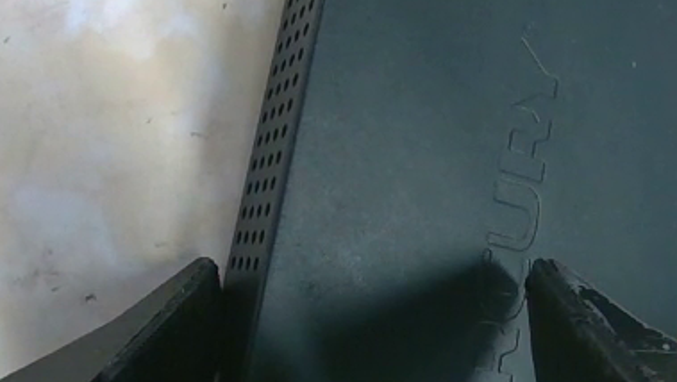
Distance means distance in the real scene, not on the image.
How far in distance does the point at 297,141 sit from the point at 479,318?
49 millimetres

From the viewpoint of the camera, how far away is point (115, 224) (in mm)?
150

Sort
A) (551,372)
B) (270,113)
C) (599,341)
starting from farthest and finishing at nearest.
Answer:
(270,113)
(551,372)
(599,341)

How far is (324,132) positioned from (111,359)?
59 mm

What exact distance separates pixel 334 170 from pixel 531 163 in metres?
0.04

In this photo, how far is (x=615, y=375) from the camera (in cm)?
9.3

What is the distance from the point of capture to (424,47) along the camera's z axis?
0.483 ft

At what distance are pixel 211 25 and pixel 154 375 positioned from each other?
0.08 m

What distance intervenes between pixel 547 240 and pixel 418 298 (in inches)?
1.22

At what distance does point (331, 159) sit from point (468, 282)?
36mm

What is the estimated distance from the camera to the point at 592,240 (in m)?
0.16

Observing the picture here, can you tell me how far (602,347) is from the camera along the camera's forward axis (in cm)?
10.0

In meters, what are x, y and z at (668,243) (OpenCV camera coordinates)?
(0.072, 0.012, 0.165)

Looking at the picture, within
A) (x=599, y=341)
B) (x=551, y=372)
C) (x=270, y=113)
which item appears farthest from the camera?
(x=270, y=113)

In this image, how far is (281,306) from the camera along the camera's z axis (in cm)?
13.4

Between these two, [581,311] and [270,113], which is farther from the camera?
[270,113]

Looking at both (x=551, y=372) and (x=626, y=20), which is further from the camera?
(x=626, y=20)

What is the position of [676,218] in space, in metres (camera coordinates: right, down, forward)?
(0.074, 0.006, 0.166)

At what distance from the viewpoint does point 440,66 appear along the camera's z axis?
148 mm

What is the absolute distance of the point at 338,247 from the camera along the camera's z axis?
0.455 ft

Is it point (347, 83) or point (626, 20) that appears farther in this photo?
point (626, 20)

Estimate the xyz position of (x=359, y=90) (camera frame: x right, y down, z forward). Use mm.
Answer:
(4, -19, 142)

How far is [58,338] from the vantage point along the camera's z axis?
0.474 ft
